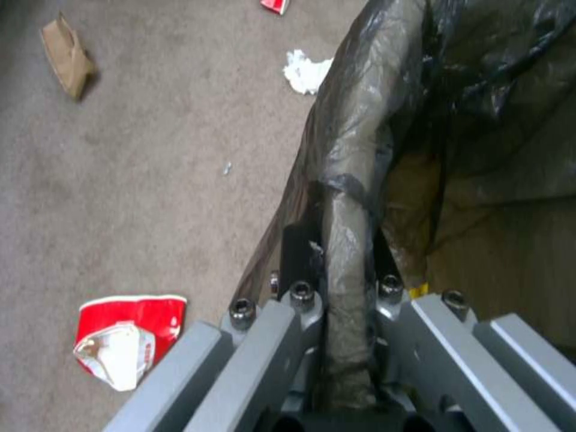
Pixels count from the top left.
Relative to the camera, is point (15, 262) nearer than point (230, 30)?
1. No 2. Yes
2. Yes
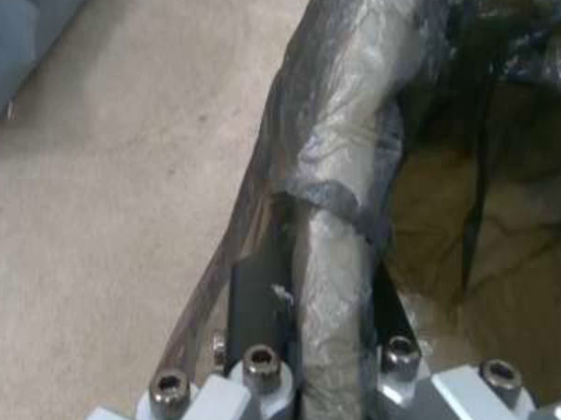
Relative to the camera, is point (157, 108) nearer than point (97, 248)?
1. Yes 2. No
2. No
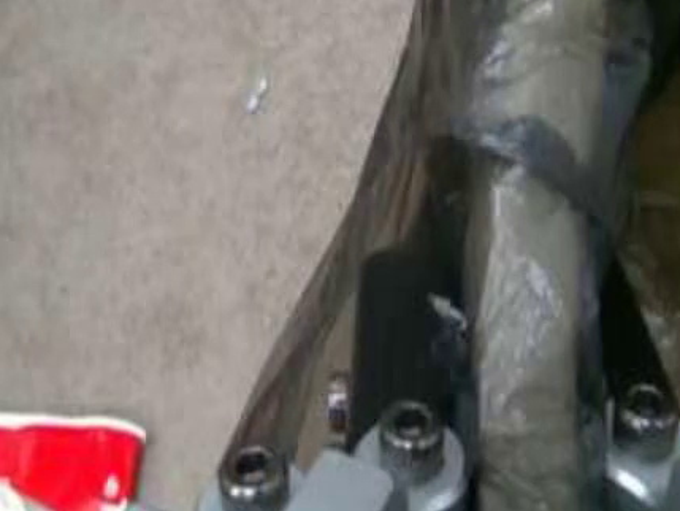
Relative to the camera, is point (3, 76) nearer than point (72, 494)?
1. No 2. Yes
1. No
